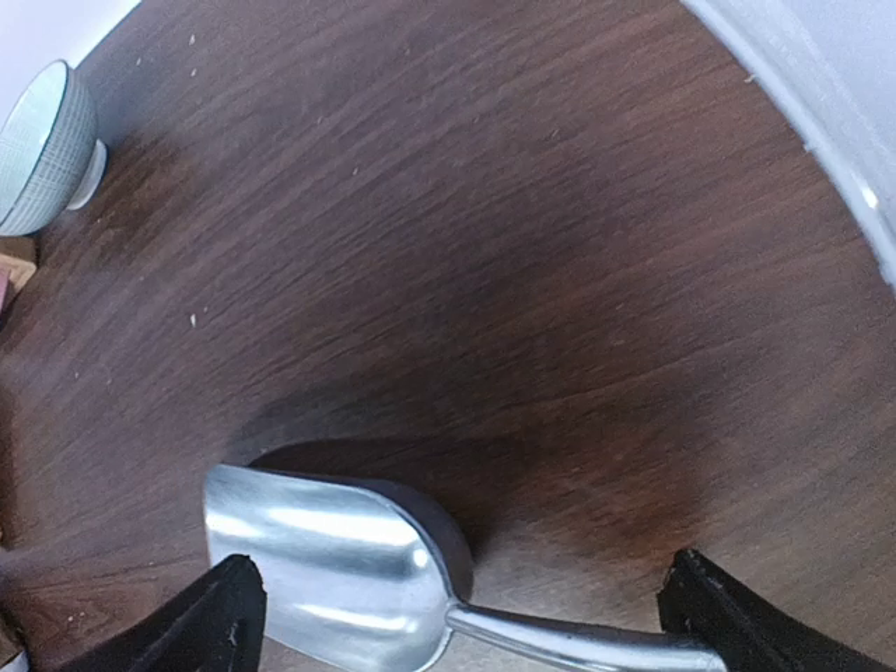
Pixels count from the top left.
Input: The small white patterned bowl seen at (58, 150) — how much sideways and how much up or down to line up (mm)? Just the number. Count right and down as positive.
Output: (-209, -104)
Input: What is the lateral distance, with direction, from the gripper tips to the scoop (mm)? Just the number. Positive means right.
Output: -29
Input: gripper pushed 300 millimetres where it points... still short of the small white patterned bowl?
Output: No.
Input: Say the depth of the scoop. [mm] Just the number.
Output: 132
